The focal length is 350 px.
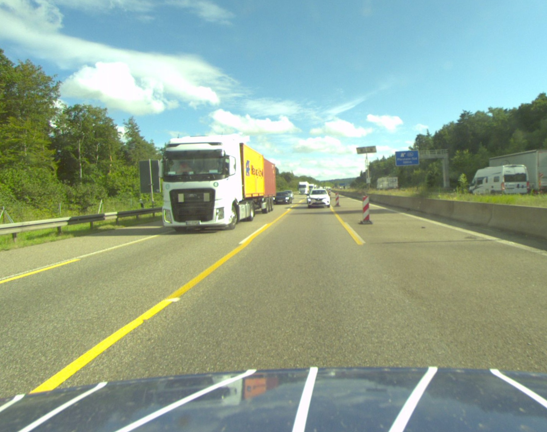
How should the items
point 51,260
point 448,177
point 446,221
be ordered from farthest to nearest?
point 448,177 > point 446,221 > point 51,260

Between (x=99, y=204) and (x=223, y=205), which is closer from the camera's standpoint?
(x=223, y=205)

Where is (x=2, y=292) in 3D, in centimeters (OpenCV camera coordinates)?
(-476, 133, 704)

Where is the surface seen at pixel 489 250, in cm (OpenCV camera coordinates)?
(532, 85, 812)

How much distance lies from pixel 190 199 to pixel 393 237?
7.41 m

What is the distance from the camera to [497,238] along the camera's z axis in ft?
31.9

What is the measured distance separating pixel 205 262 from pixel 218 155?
19.2ft

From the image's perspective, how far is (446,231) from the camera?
461 inches

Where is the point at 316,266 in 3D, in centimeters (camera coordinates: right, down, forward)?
(99, 108, 773)

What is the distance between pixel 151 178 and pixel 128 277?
51.7 ft

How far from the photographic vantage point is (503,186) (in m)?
23.8

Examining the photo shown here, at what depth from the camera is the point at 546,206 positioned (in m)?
9.81

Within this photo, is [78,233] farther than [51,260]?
Yes

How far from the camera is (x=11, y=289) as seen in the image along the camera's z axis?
23.8 feet

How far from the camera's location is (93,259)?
1005 centimetres

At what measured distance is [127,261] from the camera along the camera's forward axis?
371 inches

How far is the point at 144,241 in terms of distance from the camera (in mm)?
13273

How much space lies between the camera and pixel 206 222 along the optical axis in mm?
13563

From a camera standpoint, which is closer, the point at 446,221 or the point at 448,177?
the point at 446,221

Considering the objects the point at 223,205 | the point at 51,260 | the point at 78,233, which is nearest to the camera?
the point at 51,260

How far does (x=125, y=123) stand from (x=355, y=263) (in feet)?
245

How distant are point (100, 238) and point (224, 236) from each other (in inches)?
186

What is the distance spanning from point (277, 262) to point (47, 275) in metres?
4.93
